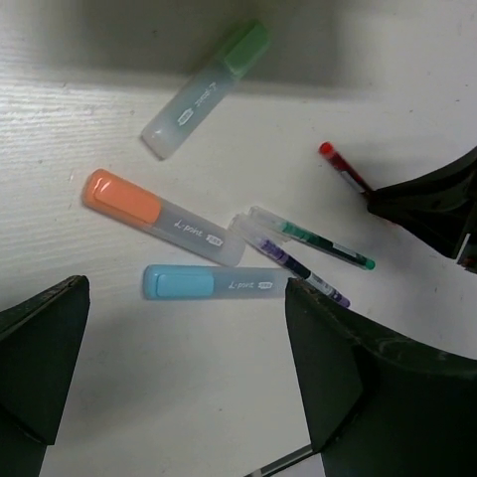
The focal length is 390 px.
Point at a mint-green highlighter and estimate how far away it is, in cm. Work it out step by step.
Location: (205, 90)
Edges: (193, 75), (221, 101)
Apparent size = √((221 − 193)² + (101 − 75)²) = 38 px
Actual size ≈ 2.5 cm
Distance from the camera = focal length × actual size ÷ apparent size = 390 × 2.5 ÷ 38 = 25.7 cm
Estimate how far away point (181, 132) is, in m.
0.252
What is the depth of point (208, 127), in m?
0.272
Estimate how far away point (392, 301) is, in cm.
38.1
